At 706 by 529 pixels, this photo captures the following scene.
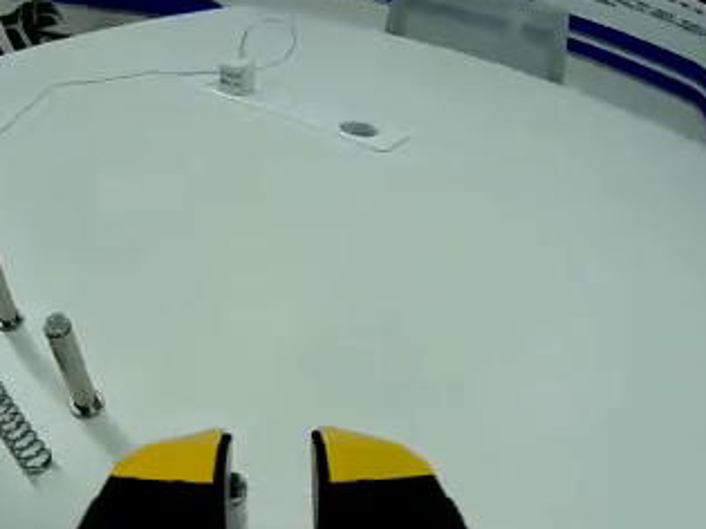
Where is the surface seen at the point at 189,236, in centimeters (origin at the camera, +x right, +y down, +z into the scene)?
(-11.0, -1.8, 30.6)

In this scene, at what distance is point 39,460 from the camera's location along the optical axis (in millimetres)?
160

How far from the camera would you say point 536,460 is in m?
0.21

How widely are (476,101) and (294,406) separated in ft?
1.87

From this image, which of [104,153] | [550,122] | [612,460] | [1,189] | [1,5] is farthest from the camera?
[1,5]

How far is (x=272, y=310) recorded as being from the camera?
0.871 ft

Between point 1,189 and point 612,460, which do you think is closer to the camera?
point 612,460

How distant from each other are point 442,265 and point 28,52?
822 millimetres

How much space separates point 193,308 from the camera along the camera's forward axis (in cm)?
25.5

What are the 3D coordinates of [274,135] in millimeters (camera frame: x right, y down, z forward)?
(-76, -127, 451)

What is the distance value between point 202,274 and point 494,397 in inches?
7.23

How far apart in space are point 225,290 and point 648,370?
0.911 feet

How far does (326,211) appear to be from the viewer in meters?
0.35

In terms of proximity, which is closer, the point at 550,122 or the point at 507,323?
the point at 507,323

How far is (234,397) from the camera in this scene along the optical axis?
0.701 feet

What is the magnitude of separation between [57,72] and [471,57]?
810 mm

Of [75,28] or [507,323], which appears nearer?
[507,323]

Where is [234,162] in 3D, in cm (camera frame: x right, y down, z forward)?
(-10.3, -8.9, 39.7)

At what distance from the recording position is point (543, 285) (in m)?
0.32

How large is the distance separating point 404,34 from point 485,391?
0.96 metres

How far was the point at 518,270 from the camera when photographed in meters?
0.33

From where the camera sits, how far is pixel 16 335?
210 millimetres

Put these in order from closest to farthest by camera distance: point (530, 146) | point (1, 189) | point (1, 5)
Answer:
point (1, 189)
point (530, 146)
point (1, 5)
